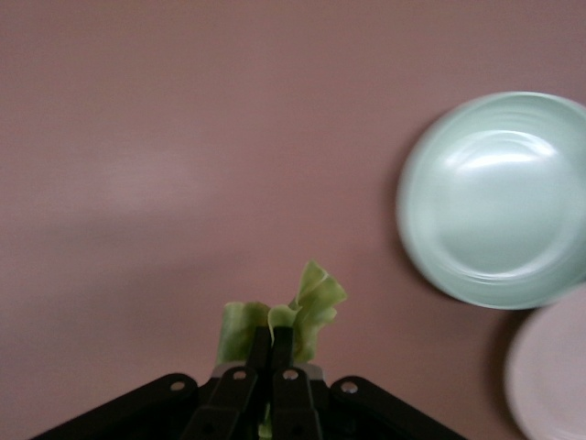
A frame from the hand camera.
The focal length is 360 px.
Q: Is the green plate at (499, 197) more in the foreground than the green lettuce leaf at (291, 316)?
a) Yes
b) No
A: b)
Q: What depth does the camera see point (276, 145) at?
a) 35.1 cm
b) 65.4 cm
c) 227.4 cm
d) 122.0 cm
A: a)
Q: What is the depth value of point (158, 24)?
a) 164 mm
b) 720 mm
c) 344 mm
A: c)
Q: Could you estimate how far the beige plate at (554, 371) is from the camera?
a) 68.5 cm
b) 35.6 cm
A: b)
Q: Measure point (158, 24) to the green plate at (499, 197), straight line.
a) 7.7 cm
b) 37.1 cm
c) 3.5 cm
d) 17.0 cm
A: b)
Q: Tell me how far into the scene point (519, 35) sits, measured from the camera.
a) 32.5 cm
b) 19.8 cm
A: a)
